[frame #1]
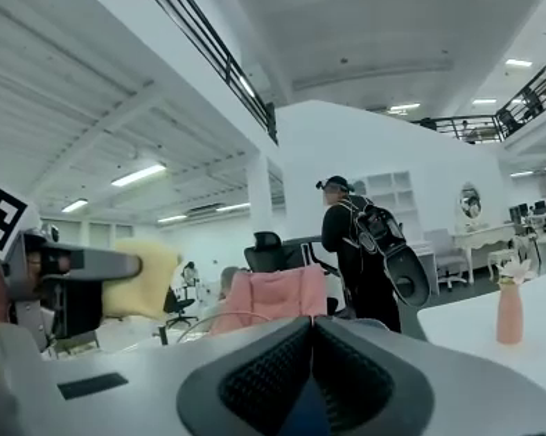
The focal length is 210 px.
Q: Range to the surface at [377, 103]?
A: 6.76 meters
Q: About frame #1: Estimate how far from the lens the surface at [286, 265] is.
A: 2.13 meters
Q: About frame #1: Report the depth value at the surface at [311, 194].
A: 3.42 meters
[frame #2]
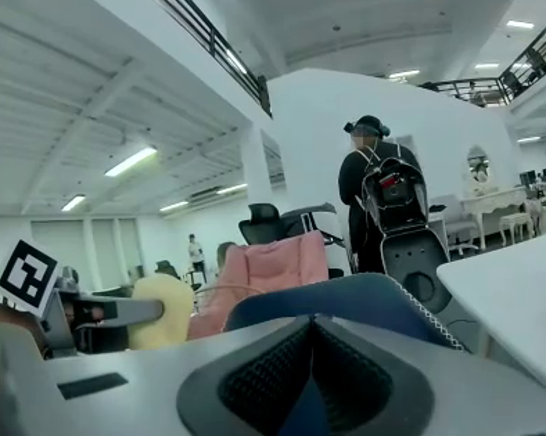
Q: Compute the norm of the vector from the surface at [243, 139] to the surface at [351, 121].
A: 1.69 meters
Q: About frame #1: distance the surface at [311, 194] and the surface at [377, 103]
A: 6.21 meters
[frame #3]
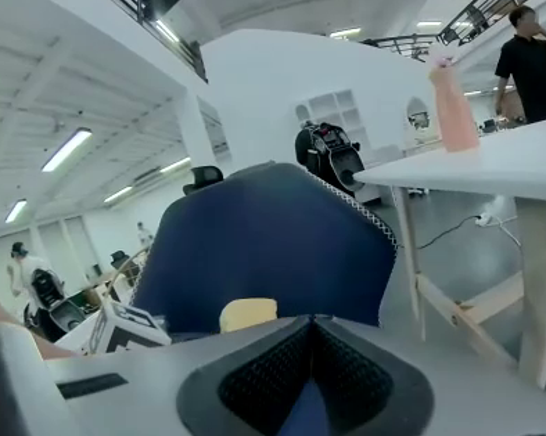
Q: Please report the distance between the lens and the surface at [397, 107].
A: 2.77 meters
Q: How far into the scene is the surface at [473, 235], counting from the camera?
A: 1.17 meters
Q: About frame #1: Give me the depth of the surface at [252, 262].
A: 1.78 meters
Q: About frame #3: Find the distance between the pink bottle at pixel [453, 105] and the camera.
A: 0.21 meters
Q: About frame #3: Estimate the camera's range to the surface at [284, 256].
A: 0.34 meters
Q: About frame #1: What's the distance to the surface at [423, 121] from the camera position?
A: 4.38 meters
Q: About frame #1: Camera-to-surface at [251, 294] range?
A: 1.45 meters
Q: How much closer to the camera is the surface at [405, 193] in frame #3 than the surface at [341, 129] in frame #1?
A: 2.94 meters
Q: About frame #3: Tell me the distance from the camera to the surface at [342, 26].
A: 5.72 meters
